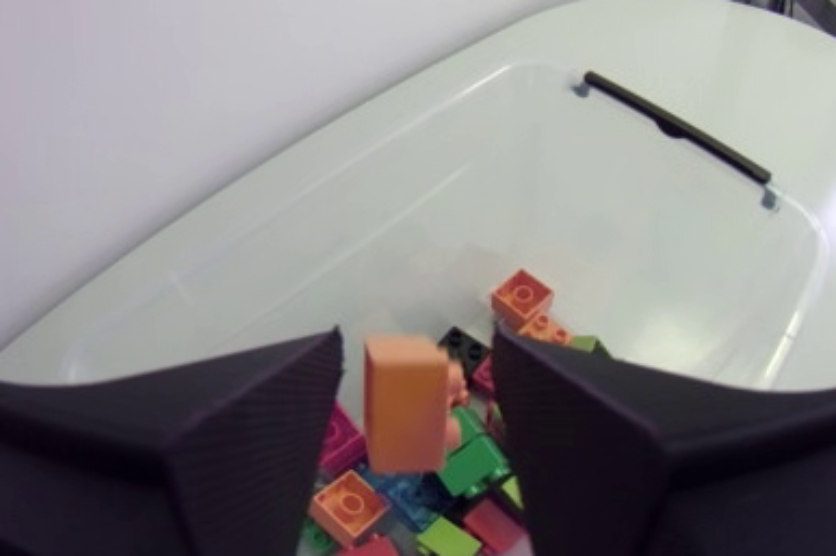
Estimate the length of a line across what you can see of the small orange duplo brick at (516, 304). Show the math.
Physical span ≈ 3.9 cm
Endpoints: (501, 319), (540, 281)
Span in the image = √((540 − 501)² + (319 − 281)²) = 54 px
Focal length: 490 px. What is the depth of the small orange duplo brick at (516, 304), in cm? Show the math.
Depth = focal length × physical span ÷ span in the image = 490 × 3.9 ÷ 54 = 35.4 cm
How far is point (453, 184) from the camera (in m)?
0.254
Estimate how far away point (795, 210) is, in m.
0.165
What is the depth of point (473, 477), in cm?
22.3
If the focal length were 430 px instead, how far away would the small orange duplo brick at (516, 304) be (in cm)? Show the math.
Depth = focal length × physical span ÷ span in the image = 430 × 3.9 ÷ 54 = 31.1 cm
